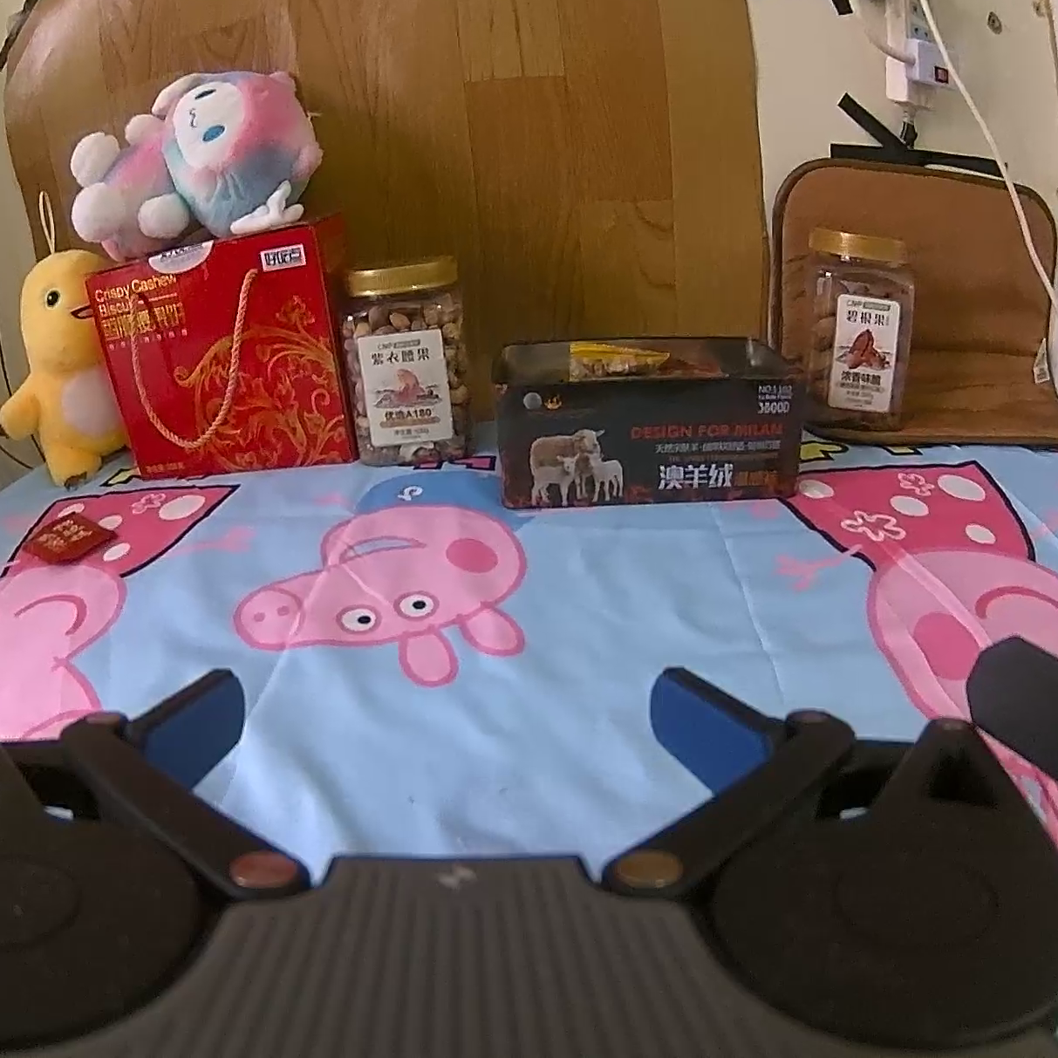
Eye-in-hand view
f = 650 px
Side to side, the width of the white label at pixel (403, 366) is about 62 mm.
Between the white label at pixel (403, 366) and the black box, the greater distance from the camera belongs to the white label.
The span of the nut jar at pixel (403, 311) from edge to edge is 90 mm.
